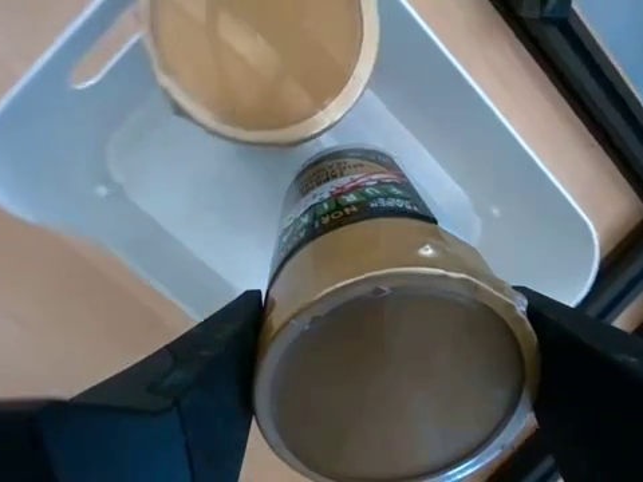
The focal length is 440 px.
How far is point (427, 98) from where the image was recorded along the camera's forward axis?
0.651 ft

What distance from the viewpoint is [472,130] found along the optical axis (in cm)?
19.0

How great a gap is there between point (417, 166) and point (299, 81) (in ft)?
0.443

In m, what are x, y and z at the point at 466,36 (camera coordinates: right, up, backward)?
(0.076, 0.107, -0.223)

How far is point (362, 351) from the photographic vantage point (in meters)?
0.085

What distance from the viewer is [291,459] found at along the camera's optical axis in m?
0.093

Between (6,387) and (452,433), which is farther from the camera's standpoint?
(6,387)

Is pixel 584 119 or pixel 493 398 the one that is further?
pixel 584 119

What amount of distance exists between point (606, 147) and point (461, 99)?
12.2 cm

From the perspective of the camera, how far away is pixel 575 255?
0.173 metres

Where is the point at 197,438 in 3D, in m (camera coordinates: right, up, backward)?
(-0.019, -0.030, -0.066)

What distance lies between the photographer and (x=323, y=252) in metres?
0.093

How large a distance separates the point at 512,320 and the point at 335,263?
1.41 inches

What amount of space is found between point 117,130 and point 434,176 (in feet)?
0.530

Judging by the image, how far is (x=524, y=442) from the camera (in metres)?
0.258

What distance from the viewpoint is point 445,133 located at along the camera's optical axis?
0.706 feet

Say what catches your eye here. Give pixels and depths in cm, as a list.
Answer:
- jar already there [261, 67]: 11.1 cm
- tan-lidded jar [382, 322]: 8.3 cm

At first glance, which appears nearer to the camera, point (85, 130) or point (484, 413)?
point (484, 413)
